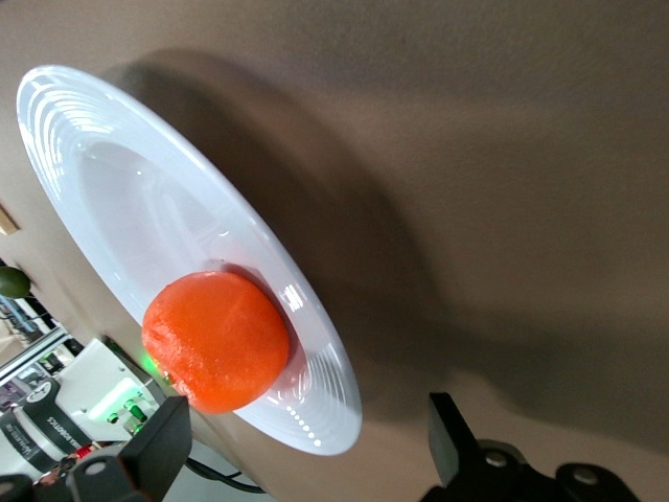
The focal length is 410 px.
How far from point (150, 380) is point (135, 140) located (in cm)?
65.8

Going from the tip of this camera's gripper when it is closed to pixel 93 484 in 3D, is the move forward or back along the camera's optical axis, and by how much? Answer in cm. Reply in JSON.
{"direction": "back", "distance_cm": 6.7}

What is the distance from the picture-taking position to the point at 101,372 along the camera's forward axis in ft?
2.18

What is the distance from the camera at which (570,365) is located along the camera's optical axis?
0.12 meters

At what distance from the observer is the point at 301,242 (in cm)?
16.4

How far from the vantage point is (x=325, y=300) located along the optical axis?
17.8 centimetres

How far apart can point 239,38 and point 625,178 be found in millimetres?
110

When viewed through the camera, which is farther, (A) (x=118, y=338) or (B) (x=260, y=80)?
(A) (x=118, y=338)

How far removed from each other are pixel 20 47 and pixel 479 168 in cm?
26.2

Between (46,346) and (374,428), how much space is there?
139.2 cm

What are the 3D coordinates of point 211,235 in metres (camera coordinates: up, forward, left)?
(0.008, 0.197, 0.061)

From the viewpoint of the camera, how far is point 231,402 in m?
0.18

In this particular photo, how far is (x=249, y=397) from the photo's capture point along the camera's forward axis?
0.614 feet

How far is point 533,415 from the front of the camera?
0.14 m

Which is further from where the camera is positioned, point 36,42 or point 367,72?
point 36,42

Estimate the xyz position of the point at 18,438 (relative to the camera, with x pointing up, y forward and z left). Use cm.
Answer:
(-27.5, 59.4, 47.1)

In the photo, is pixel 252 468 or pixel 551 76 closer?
pixel 551 76

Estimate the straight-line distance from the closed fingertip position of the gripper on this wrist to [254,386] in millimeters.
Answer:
34

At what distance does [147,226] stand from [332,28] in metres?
0.17

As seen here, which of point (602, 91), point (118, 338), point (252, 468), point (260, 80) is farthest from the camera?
point (118, 338)

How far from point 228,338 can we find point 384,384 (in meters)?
0.08

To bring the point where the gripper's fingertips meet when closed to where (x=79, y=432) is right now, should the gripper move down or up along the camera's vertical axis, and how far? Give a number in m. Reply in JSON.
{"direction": "down", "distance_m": 0.224}

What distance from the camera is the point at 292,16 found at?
0.11 meters

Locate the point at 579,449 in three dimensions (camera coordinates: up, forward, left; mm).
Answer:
(-67, 137, -83)

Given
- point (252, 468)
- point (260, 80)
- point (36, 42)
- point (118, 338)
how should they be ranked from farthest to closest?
point (118, 338) → point (252, 468) → point (36, 42) → point (260, 80)

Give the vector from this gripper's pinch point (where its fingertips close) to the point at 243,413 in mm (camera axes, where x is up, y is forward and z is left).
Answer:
(-43, 93, 49)

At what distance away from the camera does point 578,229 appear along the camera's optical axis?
94mm
